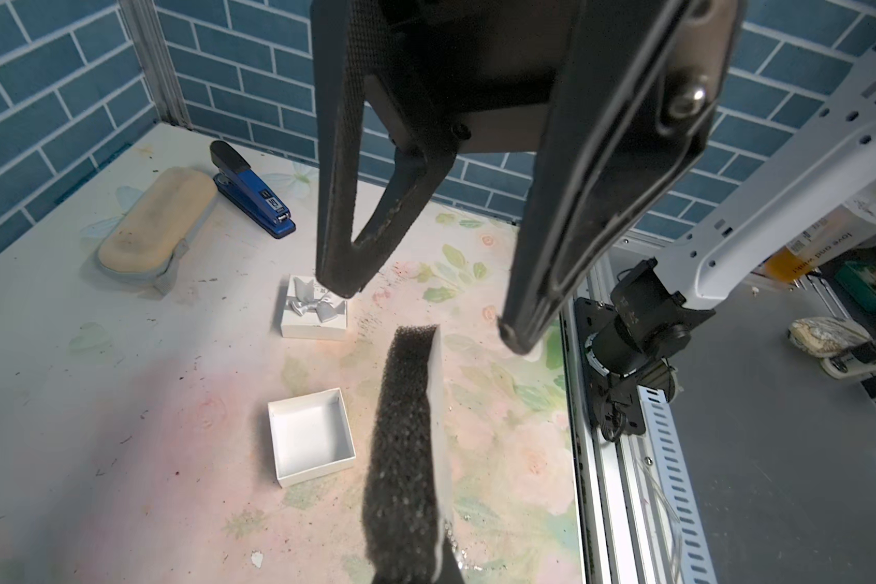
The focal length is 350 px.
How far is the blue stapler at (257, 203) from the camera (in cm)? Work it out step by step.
True size ≈ 15.9 cm
Opposite edges: (210, 150), (286, 235)
Size in pixels = sqrt((286 - 210)^2 + (235 - 150)^2) = 114 px
Distance from the camera = focal length * true size / size in pixels = 350 * 15.9 / 114 = 48.8 cm
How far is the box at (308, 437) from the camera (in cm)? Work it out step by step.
True size ≈ 7.5 cm
Opposite edges: (273, 445), (349, 429)
Size in pixels = sqrt((349 - 273)^2 + (445 - 429)^2) = 78 px
Distance from the camera = focal length * true size / size in pixels = 350 * 7.5 / 78 = 33.7 cm
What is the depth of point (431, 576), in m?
0.07
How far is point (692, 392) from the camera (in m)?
0.49
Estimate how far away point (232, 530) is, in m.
0.30
